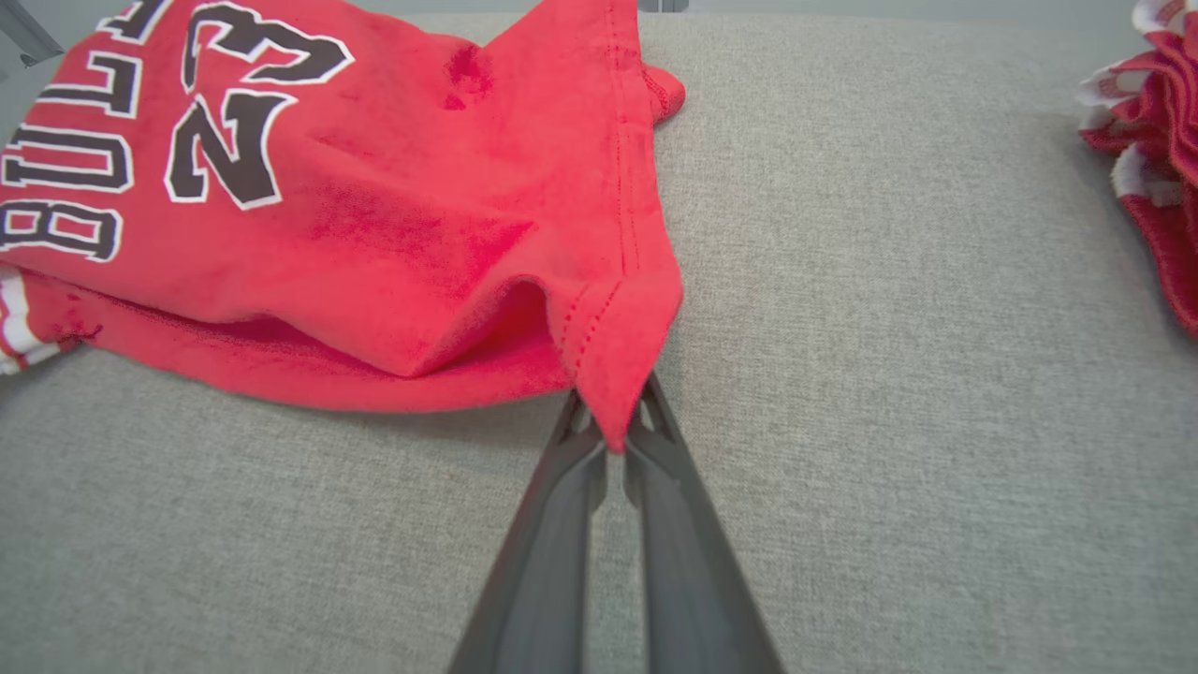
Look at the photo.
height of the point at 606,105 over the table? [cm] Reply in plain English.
Relative to the table, the height of the point at 606,105 is 1.7 cm.
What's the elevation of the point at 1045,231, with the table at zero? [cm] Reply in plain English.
Measured up from the table, the point at 1045,231 is at 0.0 cm.
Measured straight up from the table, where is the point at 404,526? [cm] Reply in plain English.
The point at 404,526 is 0.0 cm above the table.
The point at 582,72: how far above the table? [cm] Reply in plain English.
The point at 582,72 is 1.9 cm above the table.
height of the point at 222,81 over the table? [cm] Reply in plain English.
Measured up from the table, the point at 222,81 is at 5.9 cm.
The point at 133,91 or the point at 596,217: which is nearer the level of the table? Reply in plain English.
Of the point at 133,91 and the point at 596,217, the point at 596,217 is lower.
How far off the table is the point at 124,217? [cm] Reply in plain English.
Measured up from the table, the point at 124,217 is at 3.0 cm.
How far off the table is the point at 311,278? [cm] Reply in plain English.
Relative to the table, the height of the point at 311,278 is 3.0 cm.
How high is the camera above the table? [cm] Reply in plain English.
The lens's height over the table is 14.9 cm.
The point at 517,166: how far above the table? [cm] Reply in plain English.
Relative to the table, the height of the point at 517,166 is 1.7 cm.
